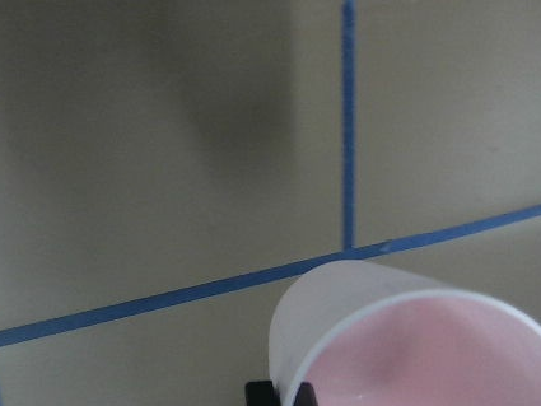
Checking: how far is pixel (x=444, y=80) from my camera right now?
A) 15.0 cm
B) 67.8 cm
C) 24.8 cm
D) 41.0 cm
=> D)
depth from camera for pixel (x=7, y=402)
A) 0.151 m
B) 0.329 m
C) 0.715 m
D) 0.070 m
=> B)
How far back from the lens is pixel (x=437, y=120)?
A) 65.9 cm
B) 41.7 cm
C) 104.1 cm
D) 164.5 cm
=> B)
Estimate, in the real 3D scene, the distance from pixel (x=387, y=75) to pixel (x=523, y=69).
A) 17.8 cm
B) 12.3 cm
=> B)
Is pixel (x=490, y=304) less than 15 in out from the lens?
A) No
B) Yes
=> B)
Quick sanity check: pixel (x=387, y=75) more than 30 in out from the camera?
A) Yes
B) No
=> B)
